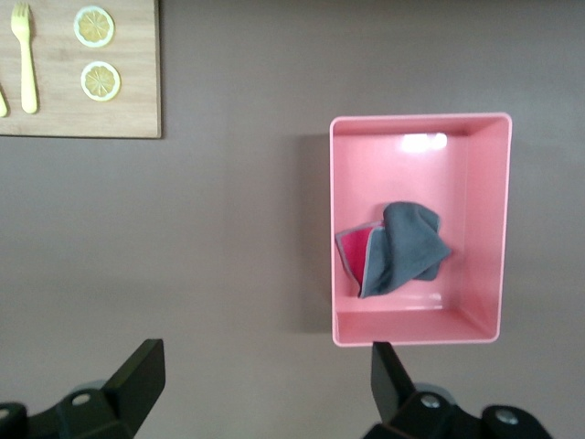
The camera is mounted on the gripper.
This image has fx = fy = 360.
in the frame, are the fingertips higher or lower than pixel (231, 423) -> Higher.
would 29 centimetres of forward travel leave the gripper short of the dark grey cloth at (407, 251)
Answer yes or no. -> Yes.
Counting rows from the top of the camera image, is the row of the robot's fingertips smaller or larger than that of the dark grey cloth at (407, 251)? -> Larger.
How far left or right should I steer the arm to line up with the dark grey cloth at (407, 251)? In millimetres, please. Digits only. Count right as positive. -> +188
